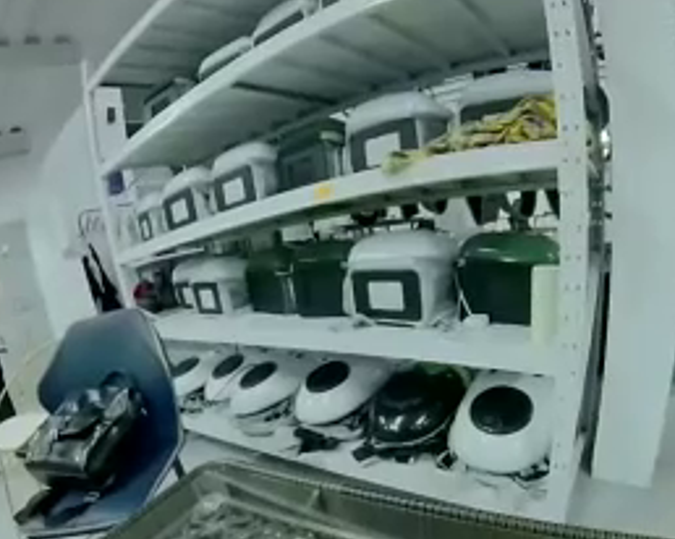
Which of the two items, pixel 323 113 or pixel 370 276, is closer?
pixel 370 276

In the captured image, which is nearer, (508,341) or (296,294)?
(508,341)

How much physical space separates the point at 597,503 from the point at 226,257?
1.739 metres

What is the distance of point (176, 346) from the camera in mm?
2329

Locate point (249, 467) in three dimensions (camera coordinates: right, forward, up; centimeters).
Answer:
(-11.1, 42.5, -22.3)

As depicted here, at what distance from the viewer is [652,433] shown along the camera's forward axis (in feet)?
3.067

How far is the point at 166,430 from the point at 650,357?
145.2 cm

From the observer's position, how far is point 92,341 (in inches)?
45.10

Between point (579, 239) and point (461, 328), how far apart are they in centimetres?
39.5

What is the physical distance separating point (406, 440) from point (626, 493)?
80.2 cm

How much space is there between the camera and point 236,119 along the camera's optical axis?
165.0 cm

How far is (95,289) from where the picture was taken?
14.797 ft

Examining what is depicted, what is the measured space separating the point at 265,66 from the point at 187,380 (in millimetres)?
1445

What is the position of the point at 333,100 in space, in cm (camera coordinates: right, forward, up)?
(-2.7, 167.9, 68.4)

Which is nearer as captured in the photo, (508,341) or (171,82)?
(508,341)

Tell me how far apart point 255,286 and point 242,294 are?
0.334 feet

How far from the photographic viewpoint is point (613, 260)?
3.302 feet

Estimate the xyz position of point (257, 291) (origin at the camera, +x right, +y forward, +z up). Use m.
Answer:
(-0.320, 1.634, -0.081)

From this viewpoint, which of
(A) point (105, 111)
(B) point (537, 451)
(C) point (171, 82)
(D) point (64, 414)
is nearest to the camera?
(B) point (537, 451)

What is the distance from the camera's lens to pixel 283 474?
39.7 centimetres

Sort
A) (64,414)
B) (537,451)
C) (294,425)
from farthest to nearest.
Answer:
(294,425) → (64,414) → (537,451)

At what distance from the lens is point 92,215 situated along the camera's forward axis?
187.19 inches

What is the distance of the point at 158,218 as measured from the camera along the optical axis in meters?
1.852
